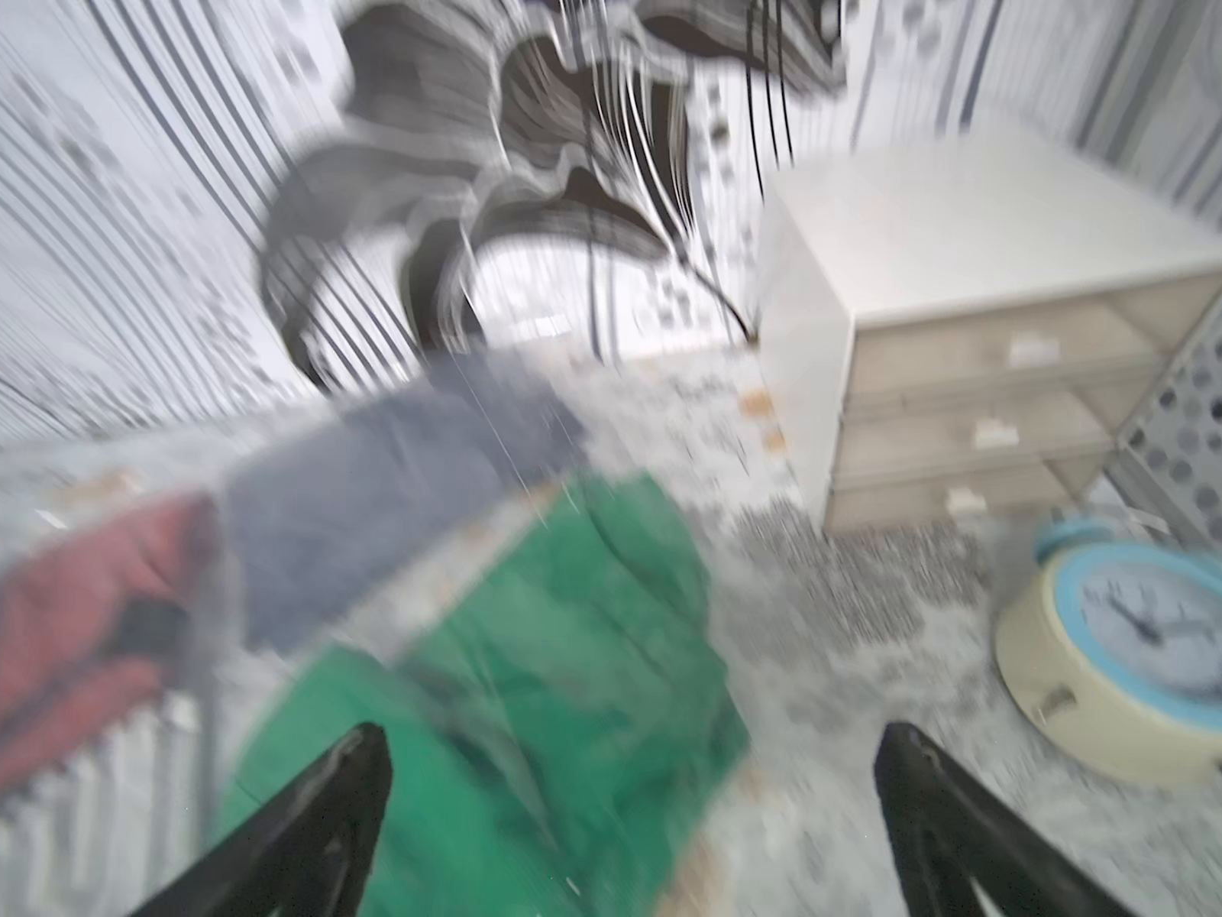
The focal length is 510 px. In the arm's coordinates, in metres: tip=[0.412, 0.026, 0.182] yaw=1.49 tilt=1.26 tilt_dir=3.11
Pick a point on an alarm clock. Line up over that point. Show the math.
Alarm clock: at (1152, 659)
Where the gripper would land: (691, 900)
Offset right in the picture: about 0.188 m
Offset up in the picture: about 0.060 m
Picture right, in the arm's axes = (cos(yaw), sin(yaw)) = (cos(1.49), sin(1.49)) = (0.081, 0.997)
Picture up, in the arm's axes = (-sin(yaw), cos(yaw)) = (-0.997, 0.081)
Move = offset right * picture right + offset up * picture up = 0.188 * (0.081, 0.997) + 0.060 * (-0.997, 0.081) = (-0.045, 0.192) m
Goal = tip + move = (0.412, 0.026) + (-0.045, 0.192) = (0.367, 0.218) m
Length of the move = sqrt((-0.045)^2 + 0.192^2) = 0.197 m
Lined up before moving (within 0.02 m)? 0.197 >= 0.02, so no
